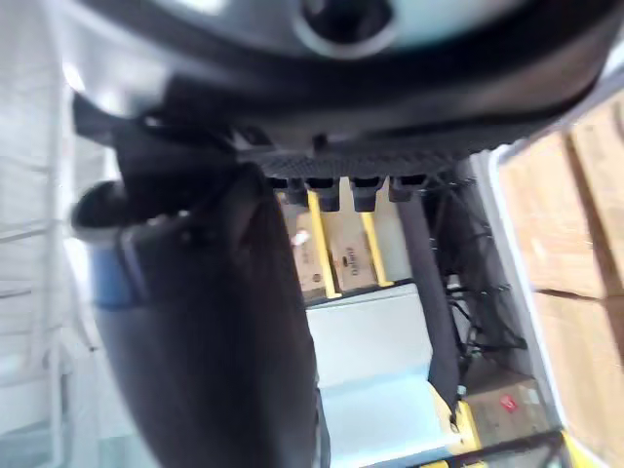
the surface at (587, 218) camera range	36.5 centimeters
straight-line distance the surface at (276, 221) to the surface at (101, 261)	3.0 centimeters
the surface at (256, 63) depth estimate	4.4 centimeters
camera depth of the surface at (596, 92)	32.5 centimeters
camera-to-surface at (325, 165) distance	7.1 centimeters
